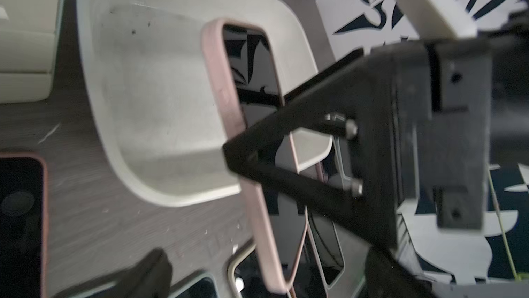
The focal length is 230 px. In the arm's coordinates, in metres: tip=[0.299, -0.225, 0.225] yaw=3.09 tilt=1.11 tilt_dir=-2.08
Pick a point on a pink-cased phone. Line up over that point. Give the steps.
Pink-cased phone: pixel (279, 284)
Going straight down, the gripper lands at: (124, 258)
Gap right in the picture ≈ 0.038 m
Gap up in the picture ≈ -0.012 m
Picture right, in the arm's axes = (cos(yaw), sin(yaw)) = (cos(3.09), sin(3.09)) = (-0.999, 0.052)
Picture up, in the arm's axes = (-sin(yaw), cos(yaw)) = (-0.052, -0.999)
Move = gap right * picture right + gap up * picture up = 0.038 * (-0.999, 0.052) + (-0.012) * (-0.052, -0.999) = (-0.037, 0.014) m
New position = tip + move = (0.299, -0.225) + (-0.037, 0.014) = (0.262, -0.211) m
Length of the move = sqrt((-0.037)^2 + 0.014^2) = 0.040 m
Lined up before the move (within 0.02 m)? 0.040 >= 0.02, so no
